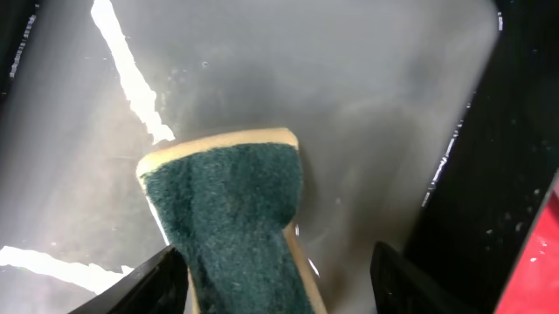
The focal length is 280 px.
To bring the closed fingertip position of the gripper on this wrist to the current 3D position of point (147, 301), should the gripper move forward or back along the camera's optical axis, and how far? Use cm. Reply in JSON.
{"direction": "back", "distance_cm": 2.6}

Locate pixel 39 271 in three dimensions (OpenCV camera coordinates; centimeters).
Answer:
(-9.3, 4.4, 10.9)

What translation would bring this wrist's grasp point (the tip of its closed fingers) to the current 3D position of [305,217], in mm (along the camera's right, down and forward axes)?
(12, -8, 26)

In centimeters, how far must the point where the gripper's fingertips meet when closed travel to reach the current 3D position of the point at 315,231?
3.2

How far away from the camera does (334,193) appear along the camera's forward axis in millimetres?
122

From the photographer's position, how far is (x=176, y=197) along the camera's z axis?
0.287 ft

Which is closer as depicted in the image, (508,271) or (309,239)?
(508,271)

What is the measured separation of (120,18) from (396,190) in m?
0.131

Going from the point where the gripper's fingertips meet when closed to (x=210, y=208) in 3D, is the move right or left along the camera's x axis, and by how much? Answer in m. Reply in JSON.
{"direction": "left", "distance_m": 0.021}

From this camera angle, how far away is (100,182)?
109 mm

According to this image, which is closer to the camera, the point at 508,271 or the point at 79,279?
the point at 508,271

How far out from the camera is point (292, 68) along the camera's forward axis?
11.4 cm

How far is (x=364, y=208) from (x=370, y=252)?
2.1 cm

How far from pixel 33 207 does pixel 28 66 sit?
52mm

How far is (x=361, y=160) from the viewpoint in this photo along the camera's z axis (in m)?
0.122

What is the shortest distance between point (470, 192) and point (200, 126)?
10.9 centimetres

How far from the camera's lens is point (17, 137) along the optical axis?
0.103m

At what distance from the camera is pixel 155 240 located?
114mm

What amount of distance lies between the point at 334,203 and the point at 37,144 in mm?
118

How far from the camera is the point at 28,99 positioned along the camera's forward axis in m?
0.102

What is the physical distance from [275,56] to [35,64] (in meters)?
0.088

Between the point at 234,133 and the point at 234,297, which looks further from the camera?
the point at 234,133

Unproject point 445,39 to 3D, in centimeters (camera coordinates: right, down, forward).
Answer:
(7.2, -5.1, 12.2)

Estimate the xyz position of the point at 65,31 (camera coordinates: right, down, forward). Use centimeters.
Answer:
(-7.8, -4.6, 10.2)

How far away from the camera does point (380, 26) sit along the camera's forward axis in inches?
4.63
